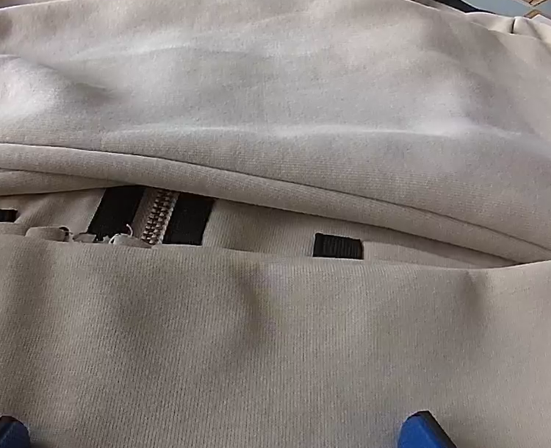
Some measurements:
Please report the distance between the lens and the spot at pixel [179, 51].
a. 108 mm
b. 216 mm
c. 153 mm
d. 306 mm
b. 216 mm
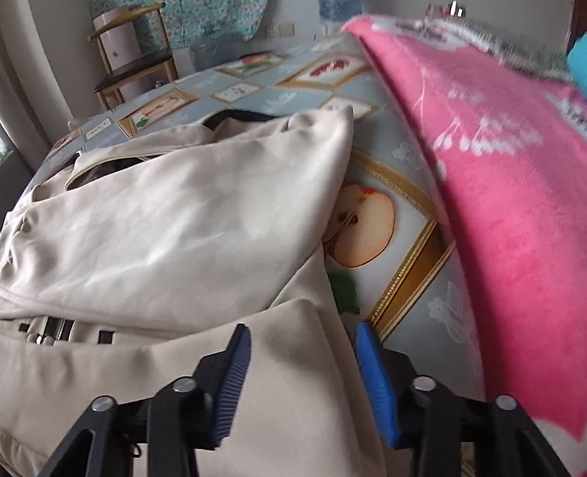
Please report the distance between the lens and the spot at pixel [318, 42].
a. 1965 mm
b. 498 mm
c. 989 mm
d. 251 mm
b. 498 mm
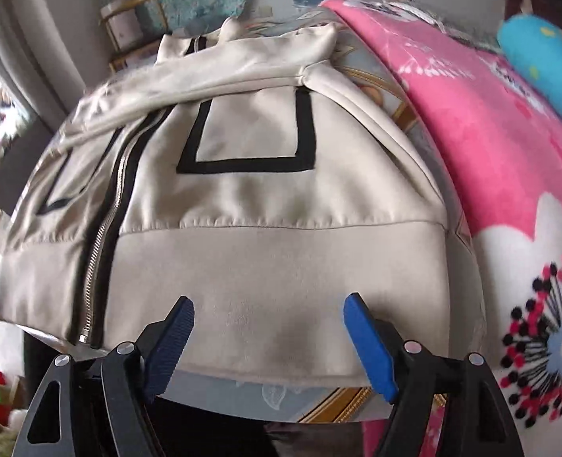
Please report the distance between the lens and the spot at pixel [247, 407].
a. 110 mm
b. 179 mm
a. 110 mm
